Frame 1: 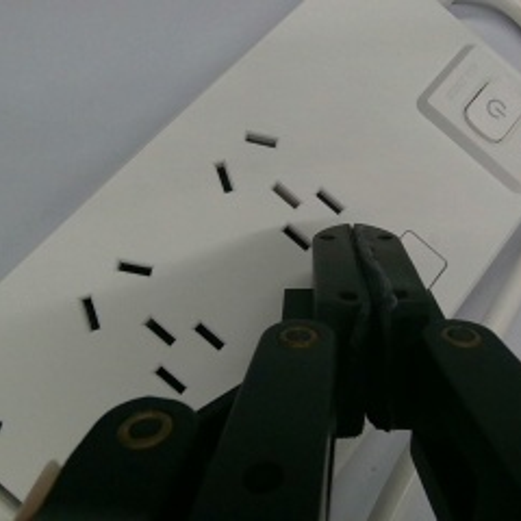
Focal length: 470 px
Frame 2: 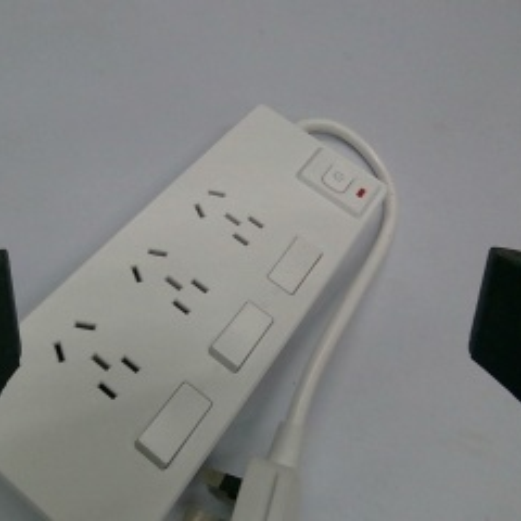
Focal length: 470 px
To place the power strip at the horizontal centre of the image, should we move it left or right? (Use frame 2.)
Right.
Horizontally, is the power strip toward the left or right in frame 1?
Right.
